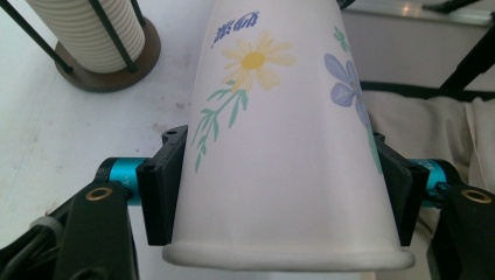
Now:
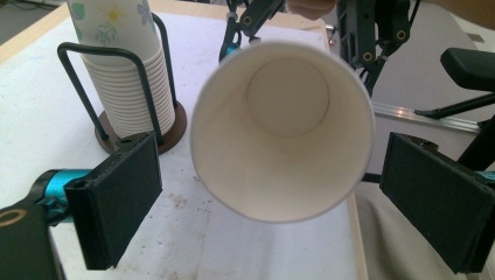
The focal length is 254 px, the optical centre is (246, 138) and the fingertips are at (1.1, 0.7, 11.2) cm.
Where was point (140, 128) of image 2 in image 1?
[104, 55]
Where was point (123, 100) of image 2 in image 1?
[75, 25]
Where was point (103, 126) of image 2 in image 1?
[63, 59]
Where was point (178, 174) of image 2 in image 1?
[158, 103]
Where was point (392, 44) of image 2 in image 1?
out of view
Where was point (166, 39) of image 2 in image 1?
out of view
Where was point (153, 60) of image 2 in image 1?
out of view
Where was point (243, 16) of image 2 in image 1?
out of view
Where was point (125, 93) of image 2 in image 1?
[76, 17]
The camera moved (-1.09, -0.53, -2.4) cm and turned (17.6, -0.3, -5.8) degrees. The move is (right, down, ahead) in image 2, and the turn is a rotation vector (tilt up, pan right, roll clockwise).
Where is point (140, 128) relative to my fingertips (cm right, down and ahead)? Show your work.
Match in image 1: (104, 55)
Lens distortion: small
Without the rotation = (104, 55) rotated by (-17.6, 0.3, 5.8) degrees = (119, 123)
Shift in x = 119 - 140 = -21 px
Pixels from centre = 119 - 246 = -127 px
Depth = (focal length × move right - pixels from centre × move ahead) / shift = (254 × (-1.09) - (-127) × (-2.4)) / (-21) = (-276.86 - 304.8) / (-21) = -581.66 / (-21) = 27.7 cm
Right of the camera = (x - centre x) × depth / focal length = (140 - 246) × 27.7 / 254 = -11.6 cm
Down from the camera = (y - centre y) × depth / focal length = (128 - 138) × 27.7 / 254 = -1.1 cm
Offset = (right, down, depth) - fingertips = (-11.6, -1.1, 27.7) - (1.1, 0.7, 11.2) = (-12.7, -1.8, 16.5) cm
Would closing now pinch that exact spot? no
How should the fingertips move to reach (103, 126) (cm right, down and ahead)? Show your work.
Match in image 1: (63, 59)
Lens distortion: small
Without the rotation = (63, 59) rotated by (-17.6, 0.3, 5.8) degrees = (80, 123)
Shift in x = 80 - 103 = -23 px
Pixels from centre = 80 - 246 = -166 px
Depth = (focal length × move right - pixels from centre × move ahead) / shift = (254 × (-1.09) - (-166) × (-2.4)) / (-23) = (-276.86 - 398.4) / (-23) = -675.26 / (-23) = 29.4 cm
Right of the camera = (x - centre x) × depth / focal length = (103 - 246) × 29.4 / 254 = -16.6 cm
Down from the camera = (y - centre y) × depth / focal length = (126 - 138) × 29.4 / 254 = -1.4 cm
Offset = (right, down, depth) - fingertips = (-16.6, -1.4, 29.4) - (1.1, 0.7, 11.2) = (-17.7, -2.1, 18.2) cm
Would closing now pinch that exact spot? no
